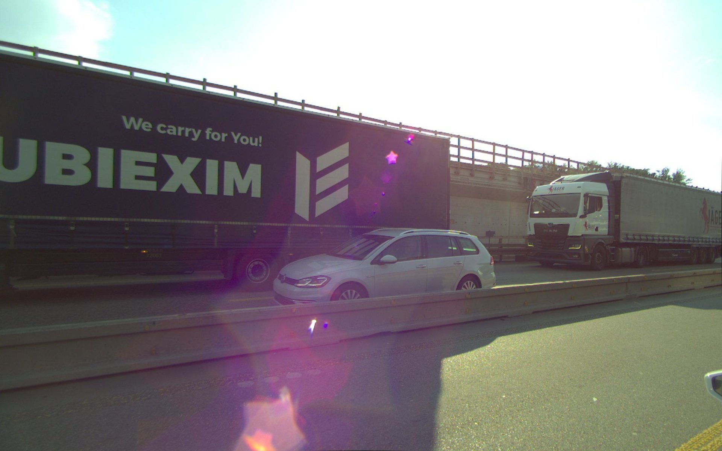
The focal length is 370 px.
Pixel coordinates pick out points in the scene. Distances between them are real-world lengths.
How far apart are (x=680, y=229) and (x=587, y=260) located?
8.68 m

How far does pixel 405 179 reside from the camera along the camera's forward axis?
10.1m

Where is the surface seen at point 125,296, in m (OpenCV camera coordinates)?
(-4.56, 1.26, 7.07)

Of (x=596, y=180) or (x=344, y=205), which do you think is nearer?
(x=344, y=205)

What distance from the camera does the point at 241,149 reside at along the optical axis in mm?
7873

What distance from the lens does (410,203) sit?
33.3 ft

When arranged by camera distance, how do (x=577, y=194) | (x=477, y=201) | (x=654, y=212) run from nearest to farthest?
(x=577, y=194)
(x=654, y=212)
(x=477, y=201)

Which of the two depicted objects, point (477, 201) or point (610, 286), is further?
point (477, 201)

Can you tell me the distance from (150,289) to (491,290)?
6.89 m

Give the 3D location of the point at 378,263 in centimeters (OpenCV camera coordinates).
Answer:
(25, 57, 618)

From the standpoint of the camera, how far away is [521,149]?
22336mm

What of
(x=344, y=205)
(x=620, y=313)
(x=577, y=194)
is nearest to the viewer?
(x=620, y=313)

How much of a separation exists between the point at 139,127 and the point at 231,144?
1649 mm

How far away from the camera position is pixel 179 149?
7.26m

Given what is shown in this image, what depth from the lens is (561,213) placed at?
1515 centimetres

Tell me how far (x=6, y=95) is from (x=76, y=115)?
0.92m

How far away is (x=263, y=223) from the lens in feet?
26.7

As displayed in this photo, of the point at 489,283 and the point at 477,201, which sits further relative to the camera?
the point at 477,201

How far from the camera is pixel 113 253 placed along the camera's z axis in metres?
7.19

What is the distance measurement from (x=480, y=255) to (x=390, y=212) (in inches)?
120

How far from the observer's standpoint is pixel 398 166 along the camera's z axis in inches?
391

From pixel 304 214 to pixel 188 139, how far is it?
2.81 m

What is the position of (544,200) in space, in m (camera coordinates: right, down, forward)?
(8.46, -1.24, 17.32)
